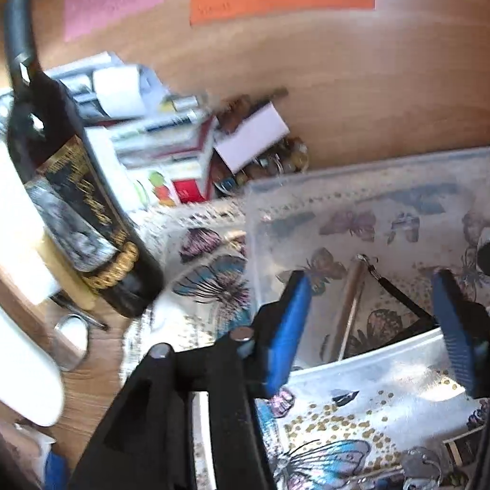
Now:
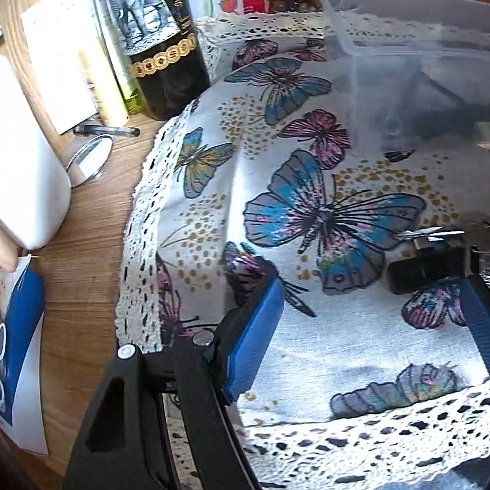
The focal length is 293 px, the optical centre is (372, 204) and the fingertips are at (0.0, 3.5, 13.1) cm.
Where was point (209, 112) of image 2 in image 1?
[165, 329]
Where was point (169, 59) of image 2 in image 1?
[114, 277]
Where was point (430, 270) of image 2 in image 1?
out of view
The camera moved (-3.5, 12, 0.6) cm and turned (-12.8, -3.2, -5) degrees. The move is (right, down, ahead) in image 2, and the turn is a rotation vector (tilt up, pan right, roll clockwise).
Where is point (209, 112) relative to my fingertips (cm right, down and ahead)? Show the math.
Same point in image 1: (165, 329)
Lens distortion: too large to triangulate
Depth by eye ≈ 19.9 cm
Right of the camera ≈ -13.0 cm
Down from the camera ≈ -7.3 cm
Offset = (right, down, depth) − fingertips = (-13.0, -7.3, 19.9) − (0.0, 3.5, 13.1) = (-13.0, -10.8, 6.8) cm
Would the fingertips close on that exact spot? no
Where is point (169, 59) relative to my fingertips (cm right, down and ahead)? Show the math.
Same point in image 1: (114, 277)
Lens distortion: too large to triangulate
Depth by eye ≈ 17.4 cm
Right of the camera ≈ -16.5 cm
Down from the camera ≈ -11.7 cm
Offset = (right, down, depth) − fingertips = (-16.5, -11.7, 17.4) − (0.0, 3.5, 13.1) = (-16.5, -15.2, 4.3) cm
Would the fingertips close on that exact spot? no
